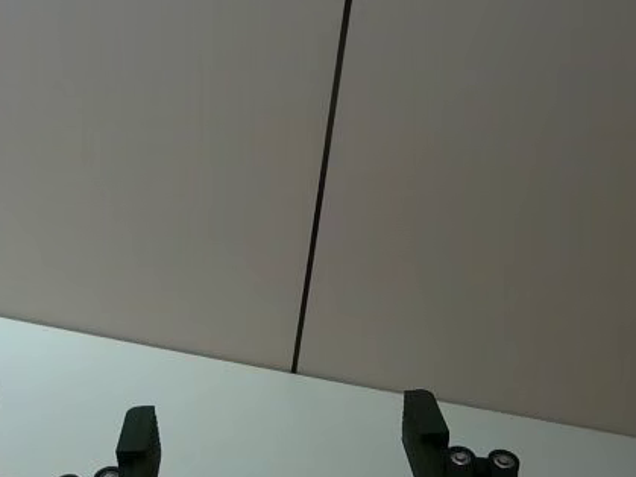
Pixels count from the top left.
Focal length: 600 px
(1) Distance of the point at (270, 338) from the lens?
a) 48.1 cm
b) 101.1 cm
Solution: a)
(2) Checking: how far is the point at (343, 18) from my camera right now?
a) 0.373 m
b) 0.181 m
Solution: a)
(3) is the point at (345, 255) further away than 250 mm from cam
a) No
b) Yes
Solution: b)
